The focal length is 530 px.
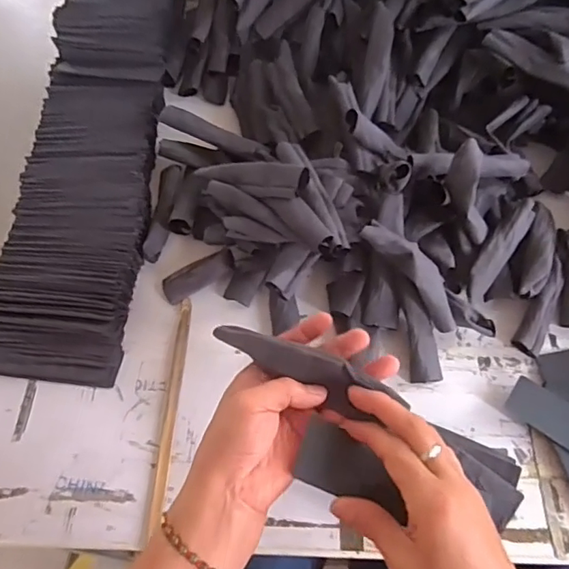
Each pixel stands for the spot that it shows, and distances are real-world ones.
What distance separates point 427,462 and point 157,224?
45.1cm

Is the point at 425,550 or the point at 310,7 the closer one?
the point at 425,550

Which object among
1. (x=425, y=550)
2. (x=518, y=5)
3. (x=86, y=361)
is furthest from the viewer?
(x=518, y=5)

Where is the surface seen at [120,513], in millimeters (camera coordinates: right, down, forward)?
(-161, 225, 521)

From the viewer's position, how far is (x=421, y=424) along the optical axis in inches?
13.52

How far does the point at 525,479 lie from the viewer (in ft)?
1.715

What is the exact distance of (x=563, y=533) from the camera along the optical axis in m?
0.500

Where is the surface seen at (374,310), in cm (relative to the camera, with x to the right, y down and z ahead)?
(10.1, 2.9, 59.2)

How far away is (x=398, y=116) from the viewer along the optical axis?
2.395 feet

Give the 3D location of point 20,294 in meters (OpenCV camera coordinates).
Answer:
(-0.303, 0.011, 0.608)

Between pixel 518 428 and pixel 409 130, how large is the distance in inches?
16.39

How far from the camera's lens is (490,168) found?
24.66 inches

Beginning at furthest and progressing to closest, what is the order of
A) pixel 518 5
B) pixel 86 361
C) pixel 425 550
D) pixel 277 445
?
pixel 518 5 → pixel 86 361 → pixel 277 445 → pixel 425 550

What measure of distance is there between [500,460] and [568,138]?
42.2cm

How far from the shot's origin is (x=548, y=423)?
21.38 inches

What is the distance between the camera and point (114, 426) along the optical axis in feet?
1.836

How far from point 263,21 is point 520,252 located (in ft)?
1.617

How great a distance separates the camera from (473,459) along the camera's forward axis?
0.507 meters

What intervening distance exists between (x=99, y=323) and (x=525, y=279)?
47.4 cm

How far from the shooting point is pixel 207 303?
631mm

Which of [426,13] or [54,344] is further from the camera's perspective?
[426,13]

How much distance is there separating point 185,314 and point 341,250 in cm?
20.0

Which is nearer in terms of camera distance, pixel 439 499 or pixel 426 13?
pixel 439 499
